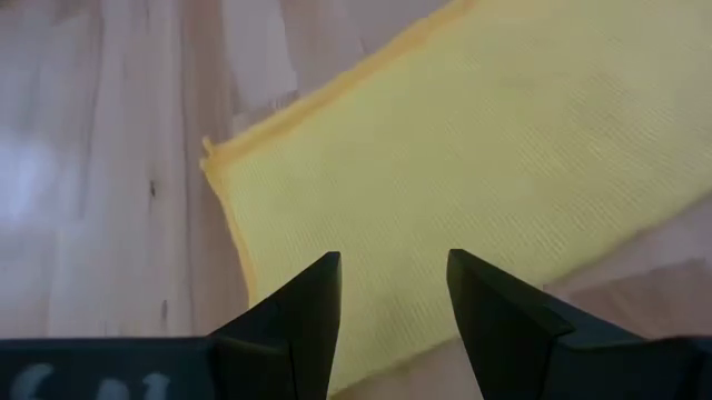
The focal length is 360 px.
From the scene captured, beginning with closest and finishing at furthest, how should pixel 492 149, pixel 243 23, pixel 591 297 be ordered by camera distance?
pixel 591 297 < pixel 492 149 < pixel 243 23

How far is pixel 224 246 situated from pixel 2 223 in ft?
0.617

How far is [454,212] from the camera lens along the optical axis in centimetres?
15.3

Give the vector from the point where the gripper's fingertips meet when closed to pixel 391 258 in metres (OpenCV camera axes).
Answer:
(0.003, 0.004, 0.045)

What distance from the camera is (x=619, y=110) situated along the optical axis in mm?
147

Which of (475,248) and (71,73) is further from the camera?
(71,73)

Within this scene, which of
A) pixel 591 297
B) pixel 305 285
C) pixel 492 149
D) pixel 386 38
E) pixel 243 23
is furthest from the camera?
pixel 243 23

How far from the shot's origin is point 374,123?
0.180 metres

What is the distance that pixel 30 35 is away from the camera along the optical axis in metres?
0.329

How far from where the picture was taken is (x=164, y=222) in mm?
201

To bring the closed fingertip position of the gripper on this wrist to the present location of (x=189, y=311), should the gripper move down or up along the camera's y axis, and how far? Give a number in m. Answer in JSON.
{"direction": "down", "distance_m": 0.034}

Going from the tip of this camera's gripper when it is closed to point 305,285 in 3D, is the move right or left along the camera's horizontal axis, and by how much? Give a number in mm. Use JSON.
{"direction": "left", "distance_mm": 22}

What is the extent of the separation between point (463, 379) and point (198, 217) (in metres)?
0.152

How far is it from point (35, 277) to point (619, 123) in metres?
0.322

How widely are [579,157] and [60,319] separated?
276 millimetres

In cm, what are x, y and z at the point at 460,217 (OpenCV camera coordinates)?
(4.2, 0.6, 15.2)

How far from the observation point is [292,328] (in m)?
0.061

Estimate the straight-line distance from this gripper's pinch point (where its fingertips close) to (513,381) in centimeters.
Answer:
4.8

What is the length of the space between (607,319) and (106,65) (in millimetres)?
352

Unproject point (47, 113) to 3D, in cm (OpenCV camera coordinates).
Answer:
(-24.3, -7.0, 27.7)

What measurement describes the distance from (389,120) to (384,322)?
9.5 centimetres

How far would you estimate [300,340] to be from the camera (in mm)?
61

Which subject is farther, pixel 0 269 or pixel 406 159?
pixel 0 269

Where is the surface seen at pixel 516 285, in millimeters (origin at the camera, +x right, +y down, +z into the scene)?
(35, 18, 80)

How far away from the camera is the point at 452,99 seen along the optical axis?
0.172 metres

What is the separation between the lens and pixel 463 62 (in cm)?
17.7

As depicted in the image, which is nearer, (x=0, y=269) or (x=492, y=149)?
(x=492, y=149)
